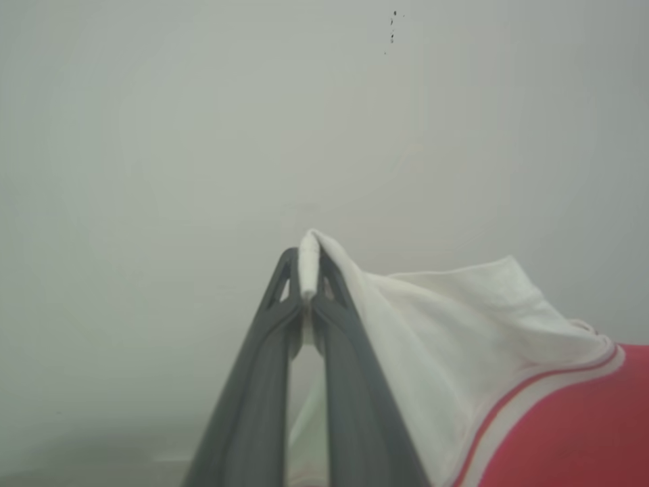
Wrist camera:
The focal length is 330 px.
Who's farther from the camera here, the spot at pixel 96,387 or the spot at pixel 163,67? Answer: My answer is the spot at pixel 96,387.
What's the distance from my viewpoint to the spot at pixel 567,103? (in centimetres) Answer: Approximately 44.0 centimetres.
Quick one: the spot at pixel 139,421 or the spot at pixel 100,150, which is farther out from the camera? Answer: The spot at pixel 139,421 is more distant.
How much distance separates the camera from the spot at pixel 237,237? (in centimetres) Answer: 47.3 centimetres.
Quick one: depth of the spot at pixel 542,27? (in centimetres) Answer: Its depth is about 40.8 centimetres.
